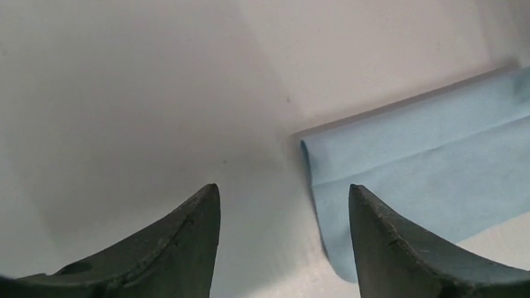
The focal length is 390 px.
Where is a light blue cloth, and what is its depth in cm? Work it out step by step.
Pixel: (444, 154)
Edge pixels: (412, 103), (459, 241)
Apparent size = sqrt((459 - 412)^2 + (241 - 103)^2) = 146 px
Actual size ≈ 7.4 cm
Depth = focal length * actual size / apparent size = 390 * 7.4 / 146 = 19.8 cm
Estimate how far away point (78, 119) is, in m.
0.143
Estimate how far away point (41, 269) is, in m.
0.138
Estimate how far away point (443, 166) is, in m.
0.193
